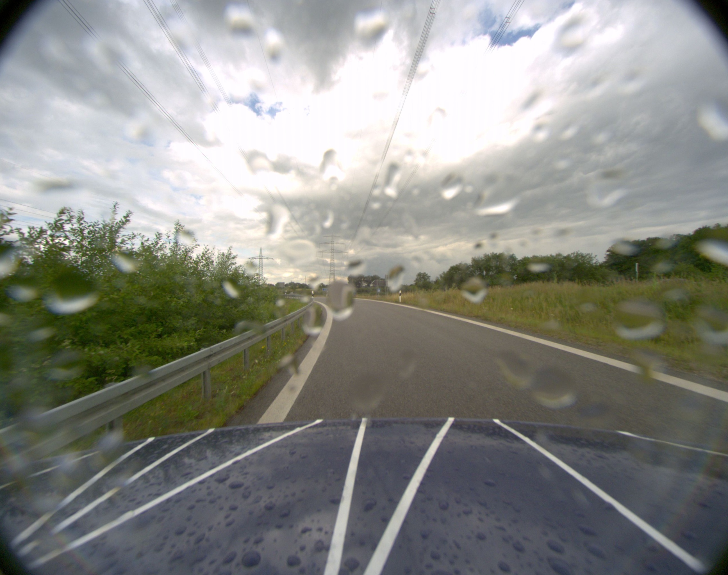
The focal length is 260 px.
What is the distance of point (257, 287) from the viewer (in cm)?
1051

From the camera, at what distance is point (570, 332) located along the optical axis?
918 centimetres

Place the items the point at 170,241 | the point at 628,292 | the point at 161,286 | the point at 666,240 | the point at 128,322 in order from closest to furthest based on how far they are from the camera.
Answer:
1. the point at 128,322
2. the point at 161,286
3. the point at 170,241
4. the point at 628,292
5. the point at 666,240

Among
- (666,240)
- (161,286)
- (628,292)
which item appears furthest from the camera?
(666,240)

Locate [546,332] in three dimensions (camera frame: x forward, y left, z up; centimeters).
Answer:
(854, -605, -141)

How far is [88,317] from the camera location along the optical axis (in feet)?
11.0

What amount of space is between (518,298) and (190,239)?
631 inches

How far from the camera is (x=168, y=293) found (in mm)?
5064

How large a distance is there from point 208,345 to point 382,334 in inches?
196

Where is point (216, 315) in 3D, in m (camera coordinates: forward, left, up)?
(6.55, 3.80, -0.66)

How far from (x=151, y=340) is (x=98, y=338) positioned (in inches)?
28.5

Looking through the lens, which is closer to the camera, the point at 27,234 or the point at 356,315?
the point at 27,234

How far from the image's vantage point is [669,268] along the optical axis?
39948 mm

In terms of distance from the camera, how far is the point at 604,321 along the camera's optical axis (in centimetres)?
960

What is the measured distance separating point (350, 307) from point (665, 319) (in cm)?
1572

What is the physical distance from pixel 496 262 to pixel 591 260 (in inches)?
595

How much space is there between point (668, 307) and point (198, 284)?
14.4 metres

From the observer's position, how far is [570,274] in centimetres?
4454

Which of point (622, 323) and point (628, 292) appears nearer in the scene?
point (622, 323)

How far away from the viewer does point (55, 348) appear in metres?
3.27

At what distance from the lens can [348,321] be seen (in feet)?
40.9

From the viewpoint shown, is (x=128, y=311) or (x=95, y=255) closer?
(x=128, y=311)

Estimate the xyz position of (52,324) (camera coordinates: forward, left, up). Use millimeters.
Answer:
(3183, 3892, -424)
